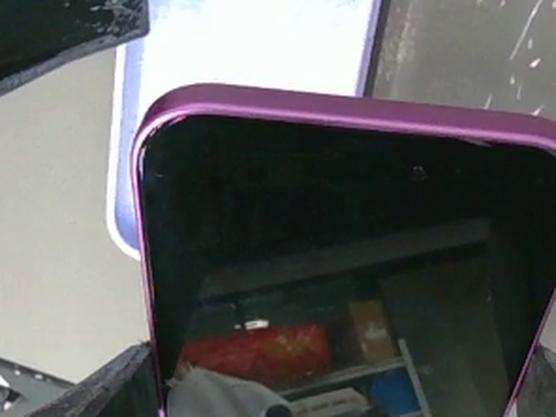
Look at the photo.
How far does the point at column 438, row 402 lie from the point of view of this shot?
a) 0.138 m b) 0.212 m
a) 0.138 m
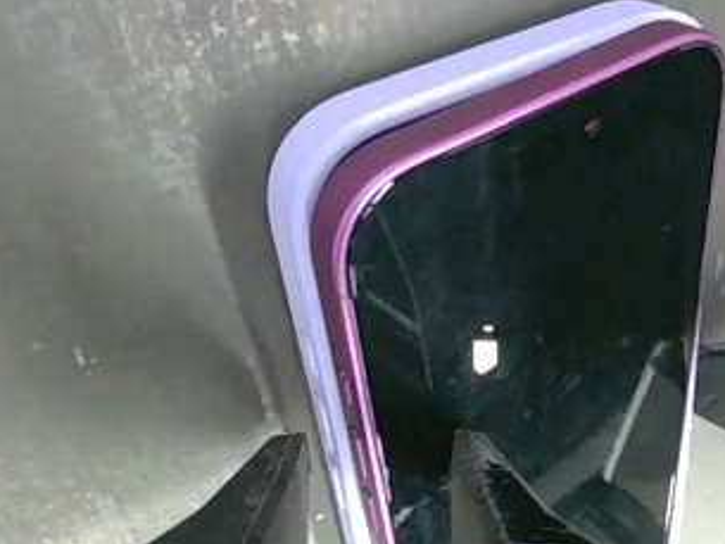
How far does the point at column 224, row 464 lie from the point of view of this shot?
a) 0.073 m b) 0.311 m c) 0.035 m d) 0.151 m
d) 0.151 m
